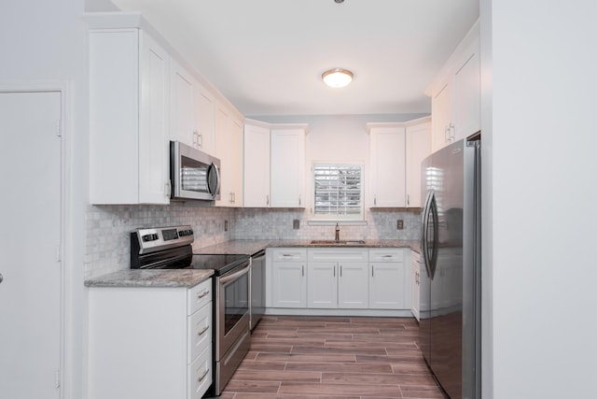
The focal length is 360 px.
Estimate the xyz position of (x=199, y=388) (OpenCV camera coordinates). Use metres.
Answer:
(-0.62, 1.17, 2.20)

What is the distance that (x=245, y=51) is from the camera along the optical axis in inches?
119

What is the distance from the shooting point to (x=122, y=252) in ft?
7.92

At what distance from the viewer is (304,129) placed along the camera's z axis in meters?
4.70

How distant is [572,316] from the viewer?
73.6 inches

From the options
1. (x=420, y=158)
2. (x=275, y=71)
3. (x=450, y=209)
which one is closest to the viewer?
(x=450, y=209)

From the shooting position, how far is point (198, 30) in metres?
2.68

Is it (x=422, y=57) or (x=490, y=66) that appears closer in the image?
(x=490, y=66)

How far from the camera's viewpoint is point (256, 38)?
2.80m

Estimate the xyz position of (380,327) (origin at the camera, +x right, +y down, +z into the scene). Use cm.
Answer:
(90, 141, 392)

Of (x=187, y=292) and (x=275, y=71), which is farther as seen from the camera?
(x=275, y=71)

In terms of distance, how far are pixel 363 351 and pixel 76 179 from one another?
2683mm

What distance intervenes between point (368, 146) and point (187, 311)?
11.7 feet

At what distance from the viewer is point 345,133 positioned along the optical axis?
495 cm

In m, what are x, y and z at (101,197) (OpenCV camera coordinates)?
(-1.16, -0.01, 2.09)

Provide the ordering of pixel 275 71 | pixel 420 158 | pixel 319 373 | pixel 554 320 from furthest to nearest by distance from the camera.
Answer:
pixel 420 158 > pixel 275 71 > pixel 319 373 > pixel 554 320

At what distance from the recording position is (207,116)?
3221 mm

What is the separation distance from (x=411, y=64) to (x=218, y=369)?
297 centimetres

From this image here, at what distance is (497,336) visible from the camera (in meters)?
1.89

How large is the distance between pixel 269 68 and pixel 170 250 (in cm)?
188

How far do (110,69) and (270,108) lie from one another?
2741 millimetres

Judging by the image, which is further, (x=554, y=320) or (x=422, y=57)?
(x=422, y=57)

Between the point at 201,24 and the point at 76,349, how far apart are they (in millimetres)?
2271
